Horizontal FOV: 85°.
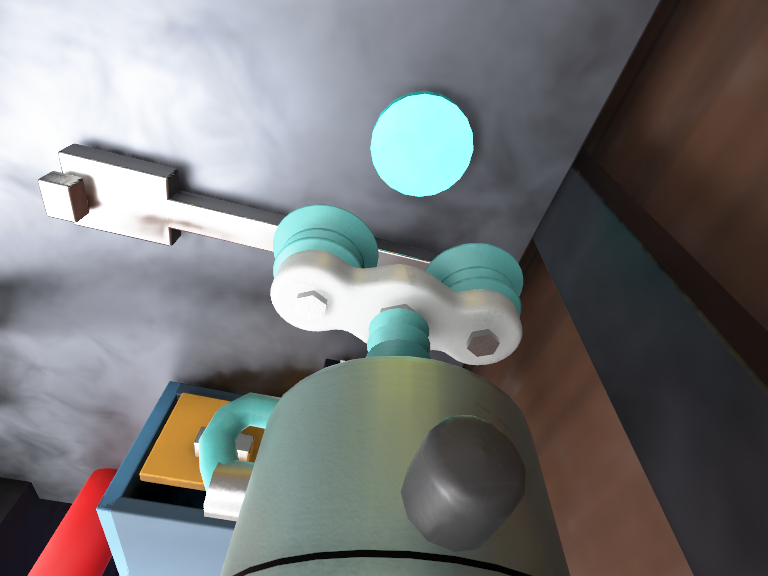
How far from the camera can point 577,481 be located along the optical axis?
0.971ft

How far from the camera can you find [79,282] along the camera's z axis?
0.36 metres

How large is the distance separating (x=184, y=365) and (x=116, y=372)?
2.98 inches

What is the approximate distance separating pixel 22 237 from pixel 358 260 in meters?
0.35

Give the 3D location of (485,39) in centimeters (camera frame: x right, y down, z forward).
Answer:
(5.8, -14.1, 23.8)

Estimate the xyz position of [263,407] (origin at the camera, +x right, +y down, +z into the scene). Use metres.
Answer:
(-0.023, 0.023, 0.080)

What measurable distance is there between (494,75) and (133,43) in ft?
0.70

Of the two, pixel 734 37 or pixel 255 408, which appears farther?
pixel 734 37

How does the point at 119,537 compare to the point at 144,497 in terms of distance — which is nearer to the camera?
the point at 119,537

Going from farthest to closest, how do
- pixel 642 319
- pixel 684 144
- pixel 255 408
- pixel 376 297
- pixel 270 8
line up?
pixel 684 144
pixel 270 8
pixel 642 319
pixel 376 297
pixel 255 408

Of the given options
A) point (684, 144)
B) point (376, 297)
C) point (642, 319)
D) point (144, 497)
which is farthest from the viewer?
point (144, 497)

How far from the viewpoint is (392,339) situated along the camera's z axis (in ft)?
0.33

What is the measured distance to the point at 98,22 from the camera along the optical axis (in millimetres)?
241

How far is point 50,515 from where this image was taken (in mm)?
640

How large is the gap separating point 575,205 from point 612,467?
0.552ft

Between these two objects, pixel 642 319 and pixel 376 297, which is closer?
pixel 376 297

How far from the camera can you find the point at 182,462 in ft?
1.19

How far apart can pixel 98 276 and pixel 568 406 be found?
0.40 meters

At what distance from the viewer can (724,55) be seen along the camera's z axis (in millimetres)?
252

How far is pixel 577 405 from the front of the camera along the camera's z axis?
31.5 cm

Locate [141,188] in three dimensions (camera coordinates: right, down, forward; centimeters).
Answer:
(-16.4, -6.7, 28.3)

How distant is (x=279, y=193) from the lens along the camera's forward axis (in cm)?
30.1

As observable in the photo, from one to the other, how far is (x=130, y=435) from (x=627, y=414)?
1.725 feet
